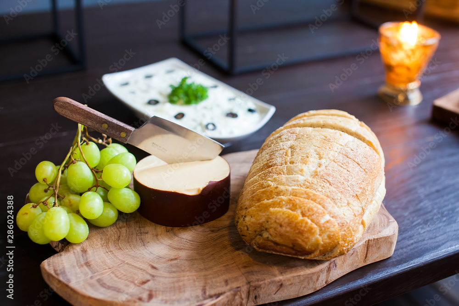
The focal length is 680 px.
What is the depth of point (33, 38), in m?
1.297
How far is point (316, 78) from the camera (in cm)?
120.5
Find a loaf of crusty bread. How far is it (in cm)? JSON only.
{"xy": [312, 186], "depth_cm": 68.7}
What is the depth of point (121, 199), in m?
0.731
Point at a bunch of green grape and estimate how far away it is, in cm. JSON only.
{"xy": [79, 192], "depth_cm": 74.6}
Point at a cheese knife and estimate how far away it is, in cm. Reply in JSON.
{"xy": [145, 135], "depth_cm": 74.4}
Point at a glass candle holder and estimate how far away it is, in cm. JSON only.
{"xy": [405, 60], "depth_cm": 107.1}
